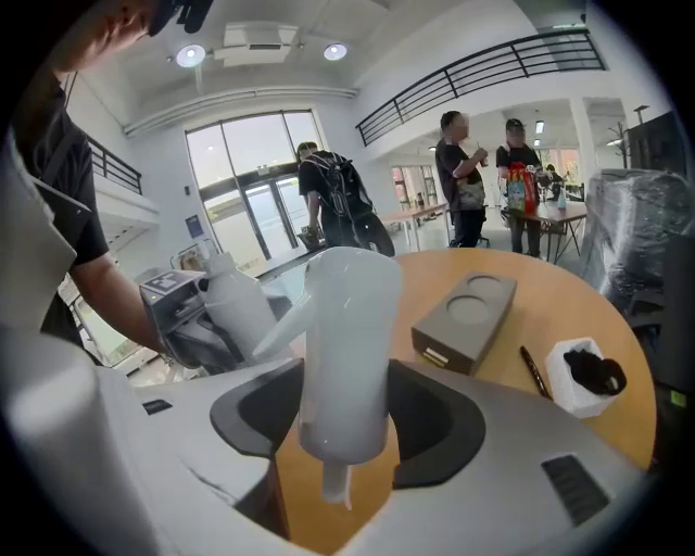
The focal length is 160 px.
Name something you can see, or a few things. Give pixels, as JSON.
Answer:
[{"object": "bottle", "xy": [235, 308]}]

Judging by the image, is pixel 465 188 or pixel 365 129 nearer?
pixel 465 188

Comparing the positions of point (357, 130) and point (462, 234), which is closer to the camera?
point (462, 234)

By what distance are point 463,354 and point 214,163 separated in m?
6.150

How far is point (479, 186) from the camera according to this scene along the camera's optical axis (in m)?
1.246

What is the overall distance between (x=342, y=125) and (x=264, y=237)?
16.880 feet

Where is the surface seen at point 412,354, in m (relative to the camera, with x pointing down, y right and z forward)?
(0.193, 0.158, 0.359)

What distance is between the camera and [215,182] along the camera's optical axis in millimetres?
3580

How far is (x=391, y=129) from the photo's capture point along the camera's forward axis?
14.246ft

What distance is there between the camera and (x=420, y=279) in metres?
0.666

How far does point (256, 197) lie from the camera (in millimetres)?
4391

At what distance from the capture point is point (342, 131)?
5.008 meters

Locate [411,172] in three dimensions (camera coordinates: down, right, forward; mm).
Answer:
(-5427, 3371, 7442)

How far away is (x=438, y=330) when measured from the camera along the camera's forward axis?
0.996 ft

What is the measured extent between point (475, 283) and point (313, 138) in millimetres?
6889

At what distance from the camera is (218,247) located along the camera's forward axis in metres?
3.880

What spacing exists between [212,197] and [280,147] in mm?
2713

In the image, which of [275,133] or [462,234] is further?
[275,133]
